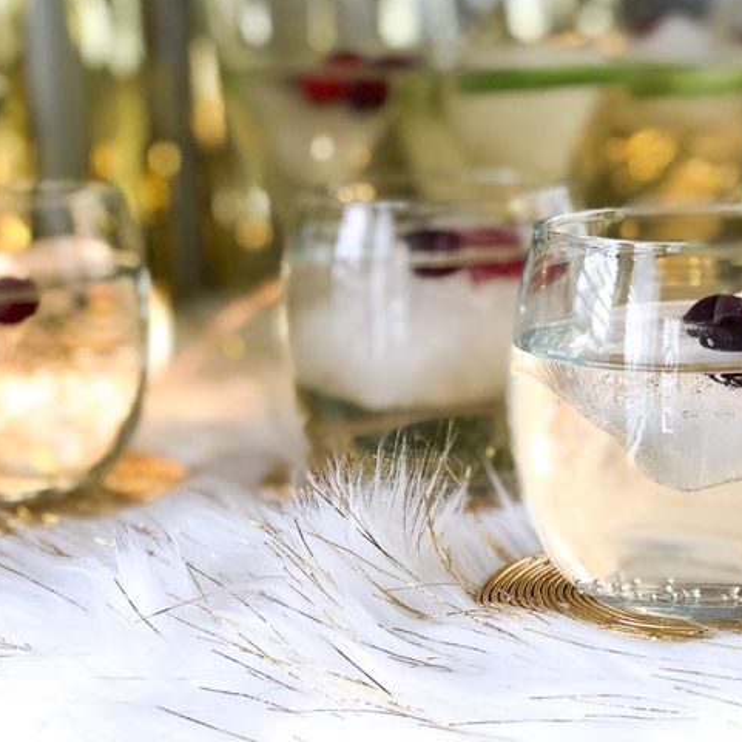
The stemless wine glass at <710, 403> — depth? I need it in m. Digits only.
0.526
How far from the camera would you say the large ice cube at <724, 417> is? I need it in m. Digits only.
0.526
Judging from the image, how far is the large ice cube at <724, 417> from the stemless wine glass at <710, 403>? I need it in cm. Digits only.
0.4
